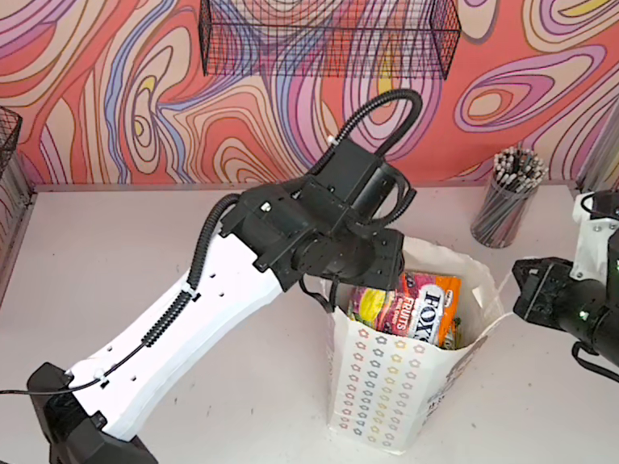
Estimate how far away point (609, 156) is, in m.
1.208
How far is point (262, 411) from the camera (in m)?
0.926
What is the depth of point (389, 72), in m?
1.087
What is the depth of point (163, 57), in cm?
105.5
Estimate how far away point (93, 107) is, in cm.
112.8
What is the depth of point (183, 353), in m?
0.474
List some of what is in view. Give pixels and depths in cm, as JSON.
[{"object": "cup of striped straws", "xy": [519, 172], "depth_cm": 101.5}]
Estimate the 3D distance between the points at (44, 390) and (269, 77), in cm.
77.7
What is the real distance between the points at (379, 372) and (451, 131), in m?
0.622
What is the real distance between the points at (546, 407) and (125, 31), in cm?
93.6
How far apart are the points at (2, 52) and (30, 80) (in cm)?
6.6
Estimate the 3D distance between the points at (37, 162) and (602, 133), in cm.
115.4
